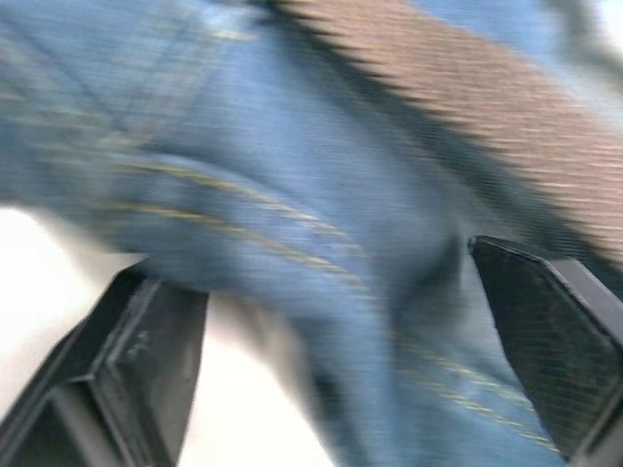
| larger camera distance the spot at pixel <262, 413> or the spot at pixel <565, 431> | spot at pixel <262, 413> |
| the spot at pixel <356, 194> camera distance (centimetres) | 8.7 |
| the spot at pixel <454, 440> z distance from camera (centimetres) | 9.7 |
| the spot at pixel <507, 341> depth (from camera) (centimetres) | 8.3 |
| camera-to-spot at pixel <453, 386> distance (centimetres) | 9.9 |
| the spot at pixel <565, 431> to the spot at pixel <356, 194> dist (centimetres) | 6.0 |
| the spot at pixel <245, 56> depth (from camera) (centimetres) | 7.2 |
